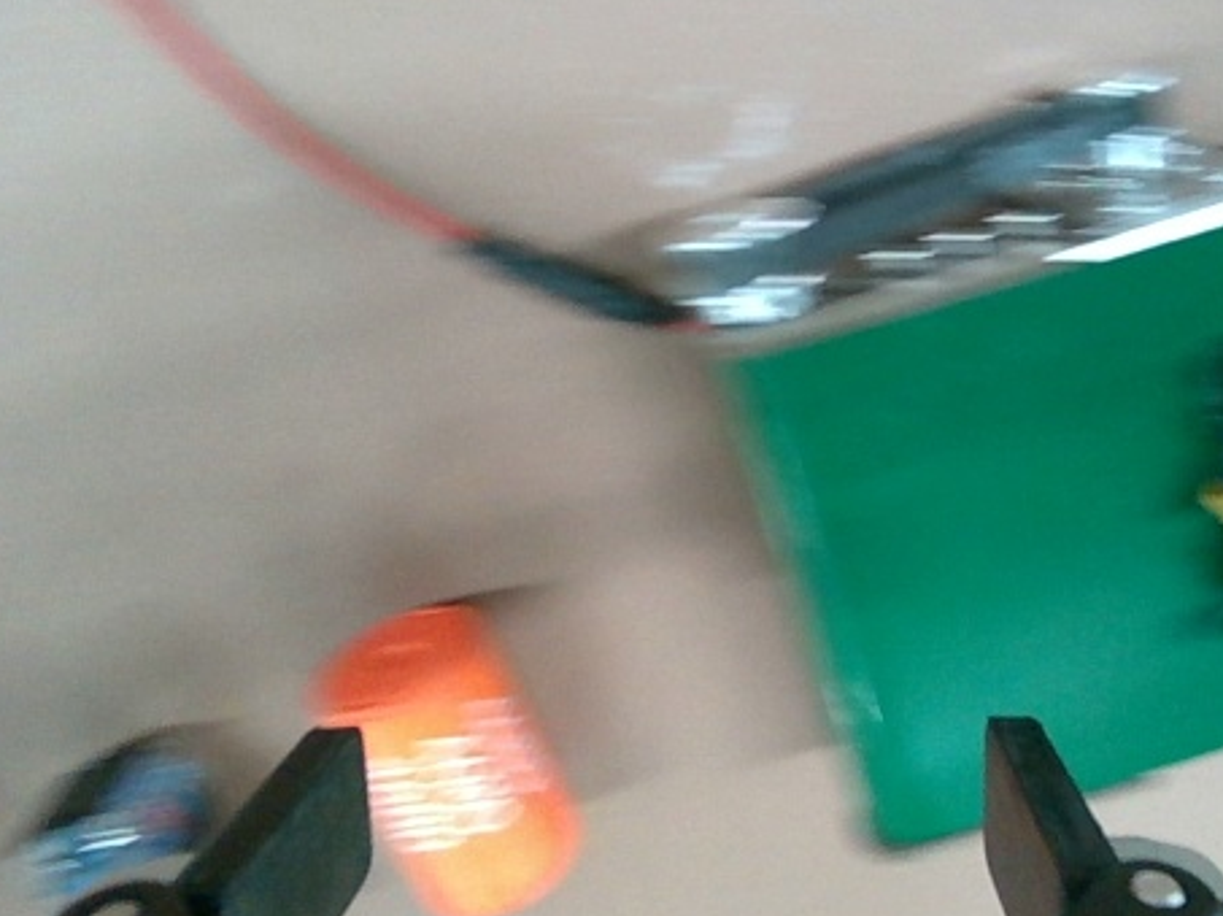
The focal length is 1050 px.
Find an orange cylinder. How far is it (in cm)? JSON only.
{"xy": [473, 809], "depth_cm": 29.1}
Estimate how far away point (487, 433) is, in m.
0.298
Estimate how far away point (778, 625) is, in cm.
33.4
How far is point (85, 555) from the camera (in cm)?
29.6
